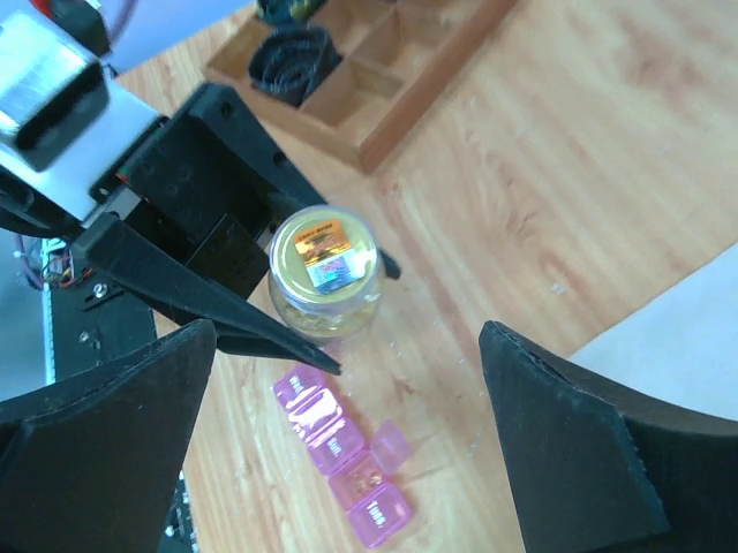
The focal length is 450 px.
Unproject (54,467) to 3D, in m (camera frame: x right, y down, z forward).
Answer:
(-0.052, 0.033, 0.075)

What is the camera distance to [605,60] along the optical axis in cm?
44.2

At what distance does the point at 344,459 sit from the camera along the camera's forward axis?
33.1cm

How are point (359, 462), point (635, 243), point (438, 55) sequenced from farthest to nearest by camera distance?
point (438, 55) → point (635, 243) → point (359, 462)

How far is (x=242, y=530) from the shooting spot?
13.75 inches

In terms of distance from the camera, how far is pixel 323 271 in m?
0.162

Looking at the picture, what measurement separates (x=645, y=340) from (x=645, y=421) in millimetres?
284

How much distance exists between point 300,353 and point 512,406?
113 mm

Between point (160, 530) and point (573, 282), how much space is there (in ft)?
1.110

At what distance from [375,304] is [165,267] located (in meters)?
0.090

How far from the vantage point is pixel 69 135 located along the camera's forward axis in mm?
176

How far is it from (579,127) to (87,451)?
45.4 centimetres

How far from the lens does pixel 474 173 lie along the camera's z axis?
428 mm

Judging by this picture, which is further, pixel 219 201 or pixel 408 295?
pixel 408 295

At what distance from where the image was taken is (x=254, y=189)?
0.232 m

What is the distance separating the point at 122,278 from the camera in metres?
0.180

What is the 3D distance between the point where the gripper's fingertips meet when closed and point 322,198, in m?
0.093

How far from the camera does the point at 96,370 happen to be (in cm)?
10.1

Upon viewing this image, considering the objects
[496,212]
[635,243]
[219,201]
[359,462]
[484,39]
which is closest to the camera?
[219,201]

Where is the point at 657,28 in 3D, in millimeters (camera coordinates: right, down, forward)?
(291, -244, 442)

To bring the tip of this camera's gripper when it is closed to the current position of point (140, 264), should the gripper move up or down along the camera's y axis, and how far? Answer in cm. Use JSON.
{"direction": "up", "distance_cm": 2.3}

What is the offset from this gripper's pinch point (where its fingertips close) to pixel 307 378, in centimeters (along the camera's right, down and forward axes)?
(-4.1, 6.5, 21.4)

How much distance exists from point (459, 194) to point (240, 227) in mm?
246

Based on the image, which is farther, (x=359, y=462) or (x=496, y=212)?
(x=496, y=212)

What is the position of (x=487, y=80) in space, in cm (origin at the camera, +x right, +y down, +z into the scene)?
(12.8, -20.5, 47.1)

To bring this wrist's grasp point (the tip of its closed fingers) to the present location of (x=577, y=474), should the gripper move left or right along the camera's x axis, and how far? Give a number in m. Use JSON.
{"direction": "right", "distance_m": 0.046}

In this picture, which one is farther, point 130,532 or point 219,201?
point 219,201
